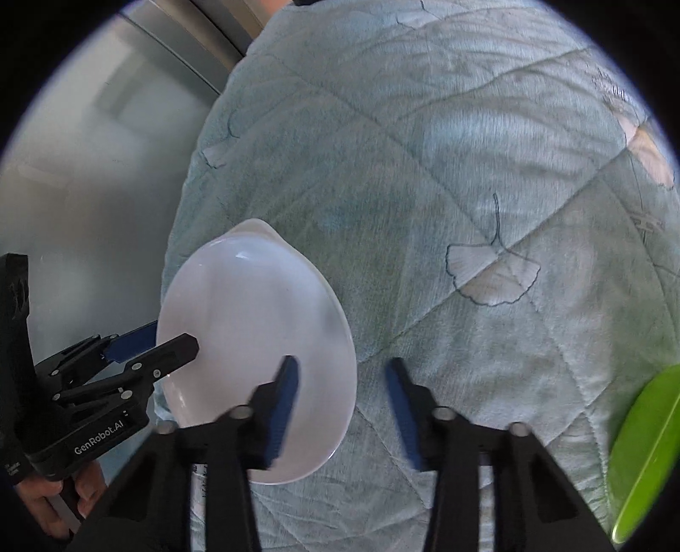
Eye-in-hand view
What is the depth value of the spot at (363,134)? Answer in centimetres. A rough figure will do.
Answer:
15 centimetres
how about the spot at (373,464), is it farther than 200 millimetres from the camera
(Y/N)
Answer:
N
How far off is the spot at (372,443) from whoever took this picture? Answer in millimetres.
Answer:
128 millimetres
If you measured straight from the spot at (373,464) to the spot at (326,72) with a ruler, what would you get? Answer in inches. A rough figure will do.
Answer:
12 inches
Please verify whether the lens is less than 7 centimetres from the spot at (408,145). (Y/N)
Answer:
N
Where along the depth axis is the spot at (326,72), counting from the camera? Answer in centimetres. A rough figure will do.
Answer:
17 centimetres
